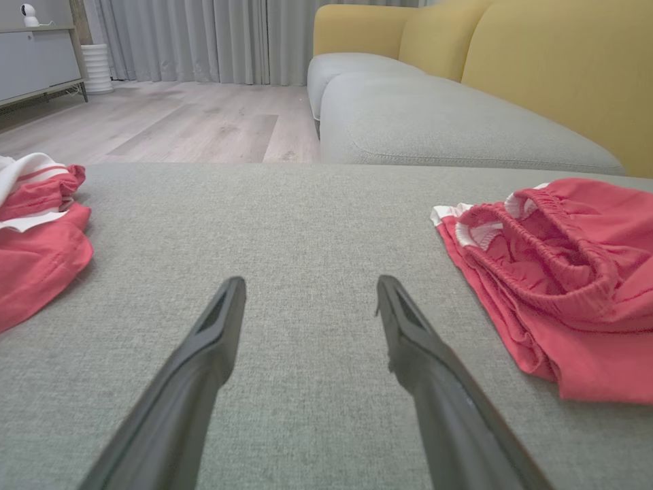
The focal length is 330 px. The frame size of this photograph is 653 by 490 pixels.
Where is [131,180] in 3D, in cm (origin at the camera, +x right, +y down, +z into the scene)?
(-21.1, -7.0, 35.2)

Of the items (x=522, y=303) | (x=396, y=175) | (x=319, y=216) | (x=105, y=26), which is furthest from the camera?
(x=105, y=26)

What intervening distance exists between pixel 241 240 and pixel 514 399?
0.19m

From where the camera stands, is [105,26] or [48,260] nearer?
[48,260]

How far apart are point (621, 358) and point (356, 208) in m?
0.20

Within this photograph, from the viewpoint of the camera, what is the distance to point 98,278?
20.8cm

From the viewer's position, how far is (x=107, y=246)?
0.24 meters

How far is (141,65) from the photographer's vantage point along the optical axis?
3232 mm

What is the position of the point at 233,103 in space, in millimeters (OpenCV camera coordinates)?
(-698, -1062, 2512)

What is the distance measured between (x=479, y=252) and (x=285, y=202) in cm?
16.7

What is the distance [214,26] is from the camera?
310.7 centimetres

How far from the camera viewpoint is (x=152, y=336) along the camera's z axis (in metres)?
0.17

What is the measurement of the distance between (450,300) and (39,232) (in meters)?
0.26

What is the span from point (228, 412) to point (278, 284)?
0.275 ft

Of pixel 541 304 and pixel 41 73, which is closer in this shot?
pixel 541 304

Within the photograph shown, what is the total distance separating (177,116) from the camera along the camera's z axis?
2.14 metres

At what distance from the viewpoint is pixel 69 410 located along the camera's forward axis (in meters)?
0.14

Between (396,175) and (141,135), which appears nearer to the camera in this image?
(396,175)

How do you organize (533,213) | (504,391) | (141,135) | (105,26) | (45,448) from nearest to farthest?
(45,448)
(504,391)
(533,213)
(141,135)
(105,26)

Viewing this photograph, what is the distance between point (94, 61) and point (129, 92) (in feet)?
1.02

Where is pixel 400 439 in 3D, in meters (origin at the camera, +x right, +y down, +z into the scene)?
(0.032, 0.084, 0.140)

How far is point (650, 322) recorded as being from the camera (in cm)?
16.7

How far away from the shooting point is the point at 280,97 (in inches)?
111.02
